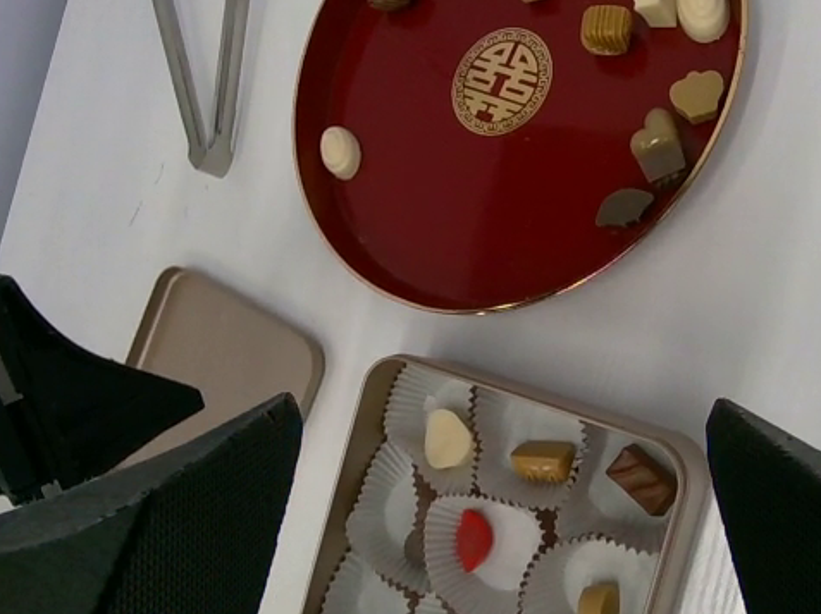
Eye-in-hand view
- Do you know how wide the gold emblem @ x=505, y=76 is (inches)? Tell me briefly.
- The gold emblem @ x=505, y=76 is roughly 2.7 in across.
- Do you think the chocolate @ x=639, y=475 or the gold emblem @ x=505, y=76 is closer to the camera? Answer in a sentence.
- Between the gold emblem @ x=505, y=76 and the chocolate @ x=639, y=475, the nearer to the camera turns out to be the chocolate.
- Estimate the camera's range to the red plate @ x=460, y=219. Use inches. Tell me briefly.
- The depth of the red plate @ x=460, y=219 is 16.6 in.
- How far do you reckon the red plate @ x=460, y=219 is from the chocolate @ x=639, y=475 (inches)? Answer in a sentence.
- The segment joining the red plate @ x=460, y=219 and the chocolate @ x=639, y=475 has a length of 7.5 in.
